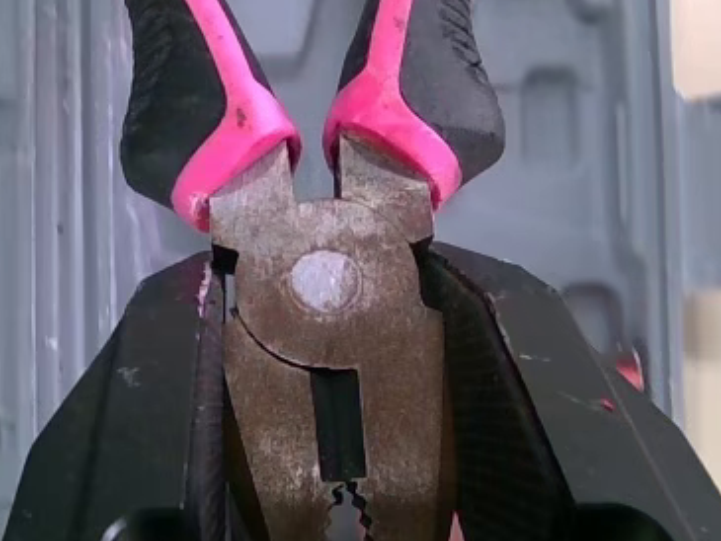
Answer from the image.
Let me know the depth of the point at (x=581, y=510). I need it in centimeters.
Roughly 6.0 centimeters.
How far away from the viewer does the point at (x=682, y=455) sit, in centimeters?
Roughly 6.6 centimeters.
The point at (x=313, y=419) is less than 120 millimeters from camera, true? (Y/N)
Y.
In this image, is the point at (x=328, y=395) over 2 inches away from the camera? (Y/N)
Y.
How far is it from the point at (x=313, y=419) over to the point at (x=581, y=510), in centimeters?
Roughly 3.2 centimeters.
